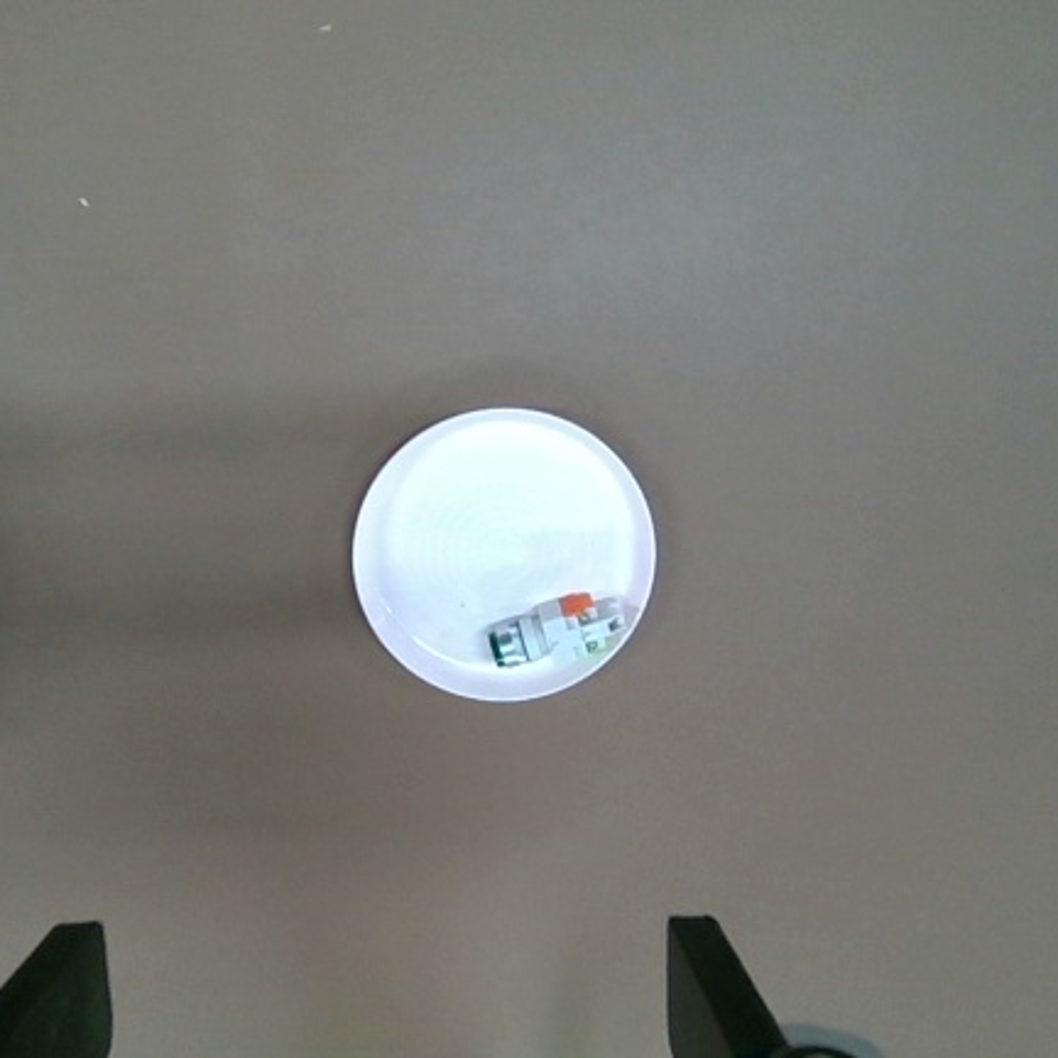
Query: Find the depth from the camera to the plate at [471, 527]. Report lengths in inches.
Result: ~23.2 inches
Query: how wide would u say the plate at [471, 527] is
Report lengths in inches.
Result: ~7.3 inches
